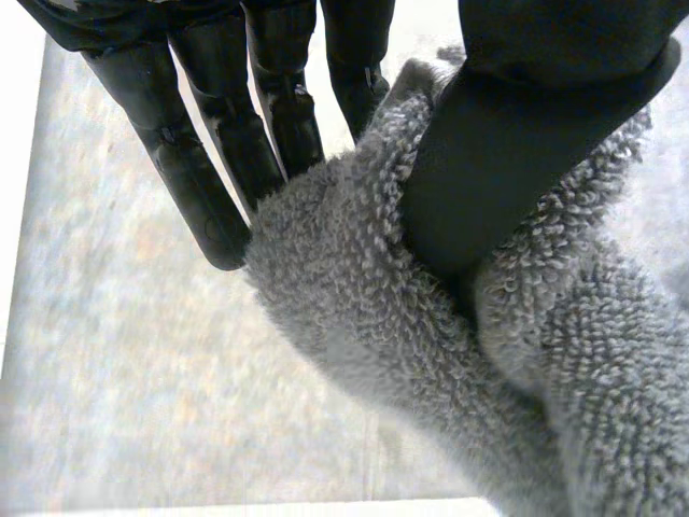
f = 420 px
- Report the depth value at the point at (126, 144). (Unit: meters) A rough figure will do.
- roughly 0.67 m
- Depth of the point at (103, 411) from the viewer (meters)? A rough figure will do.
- roughly 0.64 m
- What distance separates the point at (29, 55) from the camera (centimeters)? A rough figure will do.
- roughly 66 cm
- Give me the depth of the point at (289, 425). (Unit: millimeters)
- roughly 693 mm
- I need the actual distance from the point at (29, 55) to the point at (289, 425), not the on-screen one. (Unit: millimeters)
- roughly 716 mm
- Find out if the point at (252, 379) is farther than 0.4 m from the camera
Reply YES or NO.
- YES
